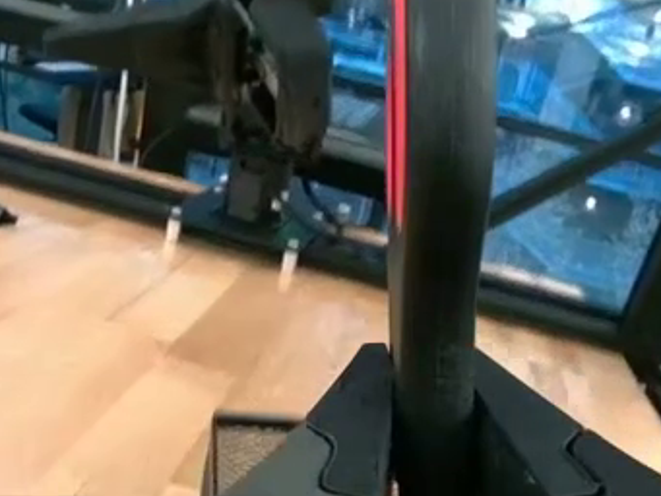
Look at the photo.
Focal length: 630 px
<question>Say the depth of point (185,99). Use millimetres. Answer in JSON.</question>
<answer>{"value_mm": 894}</answer>
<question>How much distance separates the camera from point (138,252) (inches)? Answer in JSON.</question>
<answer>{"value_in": 19.9}</answer>
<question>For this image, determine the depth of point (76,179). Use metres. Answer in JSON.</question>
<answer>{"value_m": 0.609}</answer>
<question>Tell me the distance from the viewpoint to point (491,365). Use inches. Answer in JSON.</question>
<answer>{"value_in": 3.6}</answer>
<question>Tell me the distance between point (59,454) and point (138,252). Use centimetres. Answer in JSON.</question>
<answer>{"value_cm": 25.3}</answer>
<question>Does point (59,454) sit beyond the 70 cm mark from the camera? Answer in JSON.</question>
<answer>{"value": false}</answer>
